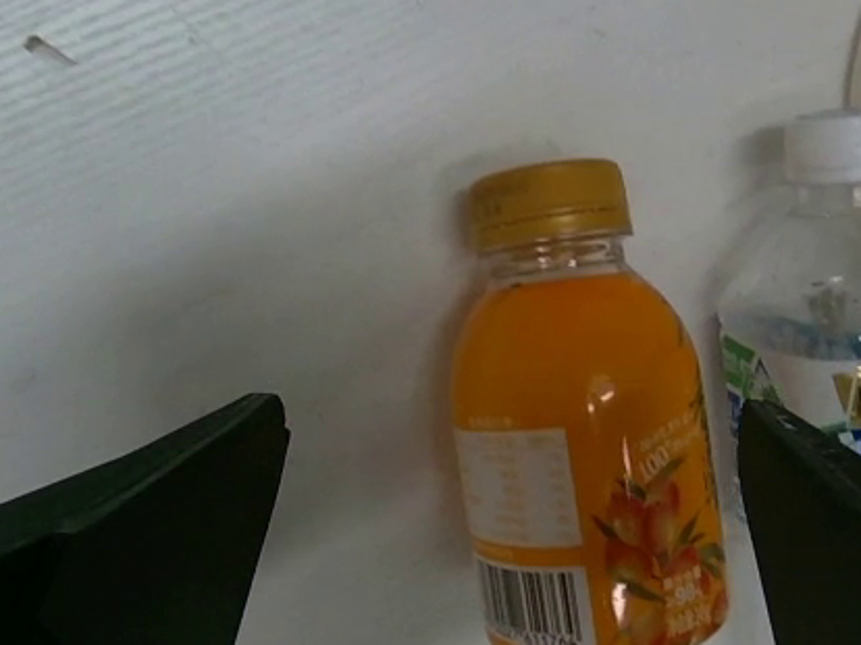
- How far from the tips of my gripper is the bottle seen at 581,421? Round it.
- ~0.03 m
